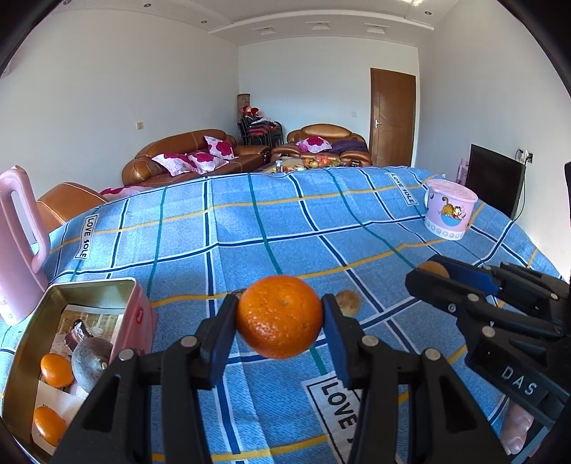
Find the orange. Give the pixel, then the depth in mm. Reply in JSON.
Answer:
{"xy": [279, 316], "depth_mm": 98}

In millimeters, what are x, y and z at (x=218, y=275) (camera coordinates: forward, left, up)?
(241, 69, -35)

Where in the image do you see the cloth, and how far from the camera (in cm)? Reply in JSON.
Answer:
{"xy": [250, 243], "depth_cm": 28.5}

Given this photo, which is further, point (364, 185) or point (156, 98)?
point (156, 98)

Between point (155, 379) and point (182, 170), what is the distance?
88.56 inches

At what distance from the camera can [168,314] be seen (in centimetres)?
19.1

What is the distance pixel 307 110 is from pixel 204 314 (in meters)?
4.313

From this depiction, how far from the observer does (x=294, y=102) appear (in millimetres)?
3549

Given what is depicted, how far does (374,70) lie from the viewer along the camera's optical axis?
280.8cm

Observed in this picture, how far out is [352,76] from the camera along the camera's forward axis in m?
2.998

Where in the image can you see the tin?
(25, 343)

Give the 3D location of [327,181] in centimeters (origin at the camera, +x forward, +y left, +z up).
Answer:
(38.8, -8.9, 11.6)

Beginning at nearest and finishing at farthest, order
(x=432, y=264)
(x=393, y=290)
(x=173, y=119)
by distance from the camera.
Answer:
(x=432, y=264)
(x=393, y=290)
(x=173, y=119)

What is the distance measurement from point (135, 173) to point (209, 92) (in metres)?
2.128

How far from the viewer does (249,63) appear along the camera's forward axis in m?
3.297

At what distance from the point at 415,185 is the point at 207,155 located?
2.449 meters

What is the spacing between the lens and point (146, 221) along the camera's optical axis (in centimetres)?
30.8

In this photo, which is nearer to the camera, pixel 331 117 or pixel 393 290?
pixel 393 290

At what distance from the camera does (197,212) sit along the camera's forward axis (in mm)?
324

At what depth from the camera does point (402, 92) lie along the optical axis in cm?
287.6
